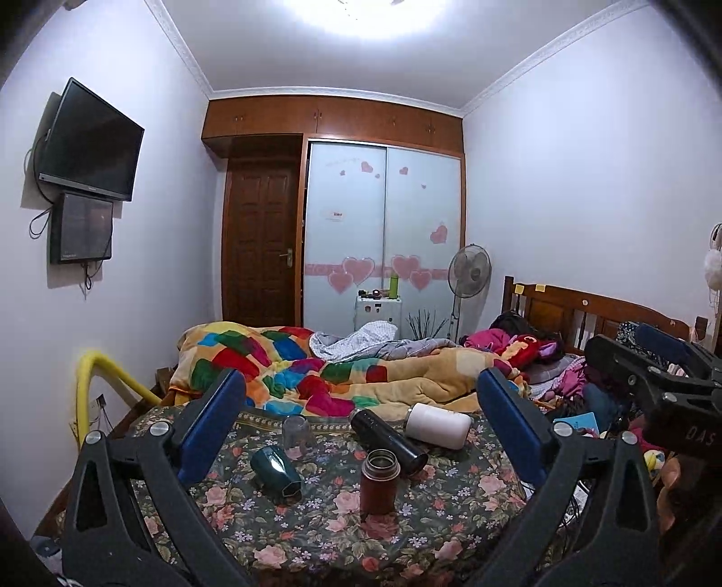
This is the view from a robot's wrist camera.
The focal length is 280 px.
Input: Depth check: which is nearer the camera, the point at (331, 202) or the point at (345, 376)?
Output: point at (345, 376)
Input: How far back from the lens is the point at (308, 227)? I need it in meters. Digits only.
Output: 2.32
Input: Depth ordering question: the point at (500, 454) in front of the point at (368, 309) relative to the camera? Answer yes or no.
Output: yes
